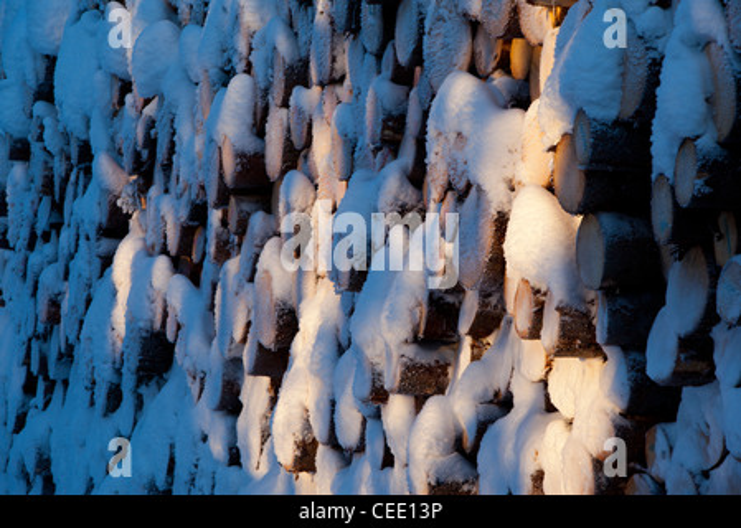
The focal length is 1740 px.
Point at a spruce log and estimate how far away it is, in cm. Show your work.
Location: (482, 245)
Edge pixels: (477, 187), (484, 292)
Size in the image = sqrt((484 - 477)**2 + (292 - 187)**2) = 105 px
Real size ~ 28.0 cm
Distance from the camera = focal length * real size / size in the image = 1740 * 28.0 / 105 = 464.0 cm
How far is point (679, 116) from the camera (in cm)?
375.9
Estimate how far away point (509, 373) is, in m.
4.734
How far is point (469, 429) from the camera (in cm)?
487.5
